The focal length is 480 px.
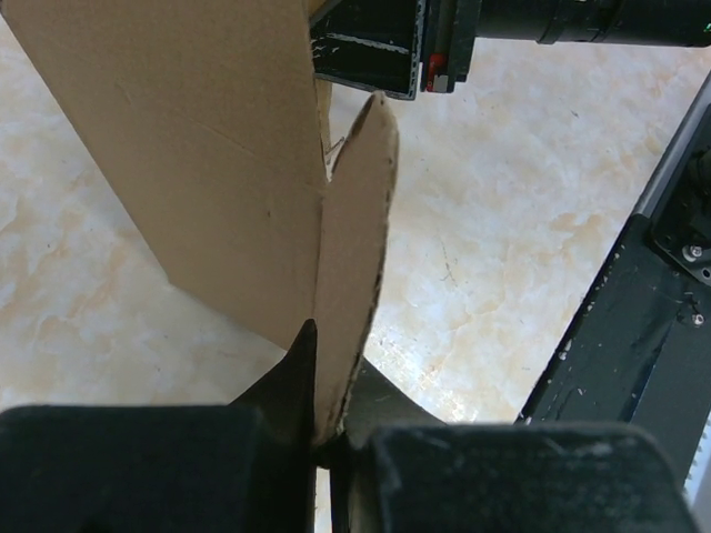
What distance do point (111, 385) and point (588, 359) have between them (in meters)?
0.309

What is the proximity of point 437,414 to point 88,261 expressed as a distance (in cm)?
22.5

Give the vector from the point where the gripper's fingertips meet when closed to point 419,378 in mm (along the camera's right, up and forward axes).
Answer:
(49, -51, 155)

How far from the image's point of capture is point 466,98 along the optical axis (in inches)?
15.08

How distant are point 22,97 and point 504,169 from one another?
33.1 cm

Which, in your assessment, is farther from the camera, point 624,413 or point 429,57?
point 624,413

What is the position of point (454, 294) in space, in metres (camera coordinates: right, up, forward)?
(0.066, -0.019, 0.329)

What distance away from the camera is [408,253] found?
0.327 metres

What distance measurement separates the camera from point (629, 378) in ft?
1.150

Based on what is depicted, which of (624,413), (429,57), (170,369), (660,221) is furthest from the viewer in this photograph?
(660,221)

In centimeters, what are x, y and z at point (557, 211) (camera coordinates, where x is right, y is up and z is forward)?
(15.5, 4.2, 37.9)

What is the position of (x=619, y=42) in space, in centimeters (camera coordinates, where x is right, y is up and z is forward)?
(12.0, 10.3, 22.5)

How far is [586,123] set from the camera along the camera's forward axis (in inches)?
16.41

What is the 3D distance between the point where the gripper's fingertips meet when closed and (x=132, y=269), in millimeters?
167

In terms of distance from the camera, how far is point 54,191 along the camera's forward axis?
0.867 feet

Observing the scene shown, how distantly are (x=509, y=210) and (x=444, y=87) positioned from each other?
0.155m

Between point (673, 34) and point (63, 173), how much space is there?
317 millimetres

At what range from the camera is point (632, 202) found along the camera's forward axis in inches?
16.03

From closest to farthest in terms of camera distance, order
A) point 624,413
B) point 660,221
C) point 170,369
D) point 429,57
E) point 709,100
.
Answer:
point 429,57
point 170,369
point 624,413
point 660,221
point 709,100

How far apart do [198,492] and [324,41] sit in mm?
249

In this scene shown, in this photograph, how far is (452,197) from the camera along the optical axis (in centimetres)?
35.2

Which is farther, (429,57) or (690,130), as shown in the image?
(690,130)

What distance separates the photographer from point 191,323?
0.879ft

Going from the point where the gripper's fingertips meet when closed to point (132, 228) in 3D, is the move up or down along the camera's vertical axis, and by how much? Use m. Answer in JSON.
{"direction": "up", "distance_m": 0.042}

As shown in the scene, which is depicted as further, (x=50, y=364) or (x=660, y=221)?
(x=660, y=221)

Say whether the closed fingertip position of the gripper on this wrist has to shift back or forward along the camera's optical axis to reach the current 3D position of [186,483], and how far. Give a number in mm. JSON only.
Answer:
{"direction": "back", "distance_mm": 119}

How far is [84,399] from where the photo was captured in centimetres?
24.0
